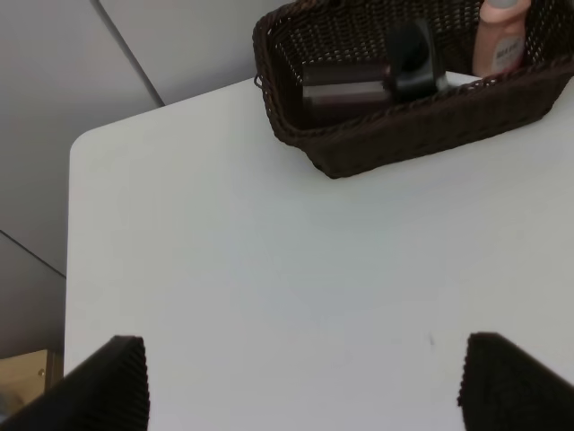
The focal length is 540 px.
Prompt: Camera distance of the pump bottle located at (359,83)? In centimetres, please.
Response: 54.1 centimetres

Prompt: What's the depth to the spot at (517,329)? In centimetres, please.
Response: 45.3 centimetres

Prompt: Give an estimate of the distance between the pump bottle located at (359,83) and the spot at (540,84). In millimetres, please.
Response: 162 millimetres

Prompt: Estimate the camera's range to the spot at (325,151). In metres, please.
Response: 0.508 metres

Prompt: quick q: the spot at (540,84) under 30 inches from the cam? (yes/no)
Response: Yes

